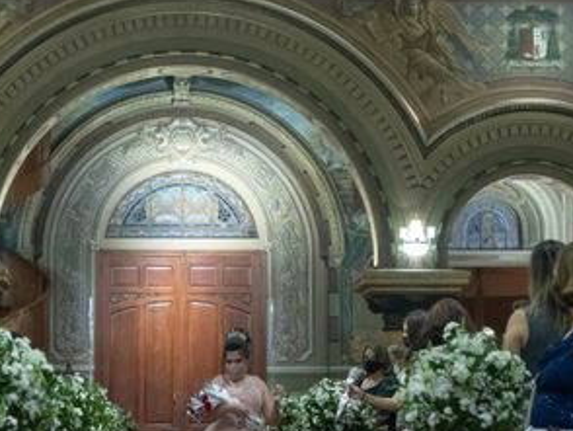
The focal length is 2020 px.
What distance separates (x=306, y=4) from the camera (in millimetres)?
22190

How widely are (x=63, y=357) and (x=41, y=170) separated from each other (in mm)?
3419

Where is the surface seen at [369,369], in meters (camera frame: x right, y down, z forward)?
(0.63, 1.17, 15.39)

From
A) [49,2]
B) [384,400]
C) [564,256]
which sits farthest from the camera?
[49,2]

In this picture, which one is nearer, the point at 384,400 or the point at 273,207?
the point at 384,400

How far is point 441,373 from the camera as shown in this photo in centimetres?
918

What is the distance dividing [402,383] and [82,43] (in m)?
11.6

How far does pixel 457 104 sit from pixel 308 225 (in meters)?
7.66

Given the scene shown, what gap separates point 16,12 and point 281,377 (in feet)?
30.1

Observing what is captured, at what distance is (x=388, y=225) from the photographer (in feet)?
73.2

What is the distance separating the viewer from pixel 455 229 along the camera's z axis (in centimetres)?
2917

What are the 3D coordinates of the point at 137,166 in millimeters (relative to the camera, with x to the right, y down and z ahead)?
(-2225, -728, 30124)

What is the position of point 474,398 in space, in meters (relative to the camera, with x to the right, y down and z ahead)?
(0.85, 0.83, 9.16)

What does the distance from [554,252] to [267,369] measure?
20.8 meters

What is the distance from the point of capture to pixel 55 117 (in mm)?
22259

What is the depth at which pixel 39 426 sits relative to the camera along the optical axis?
943 cm

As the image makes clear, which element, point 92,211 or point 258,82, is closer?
point 258,82

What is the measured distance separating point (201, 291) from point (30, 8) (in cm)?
884

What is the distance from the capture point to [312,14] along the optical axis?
2219cm

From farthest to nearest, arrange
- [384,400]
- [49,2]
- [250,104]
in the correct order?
[250,104]
[49,2]
[384,400]

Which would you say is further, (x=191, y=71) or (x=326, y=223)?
(x=326, y=223)

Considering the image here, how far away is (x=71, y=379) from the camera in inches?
665

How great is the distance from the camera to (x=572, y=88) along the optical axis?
879 inches
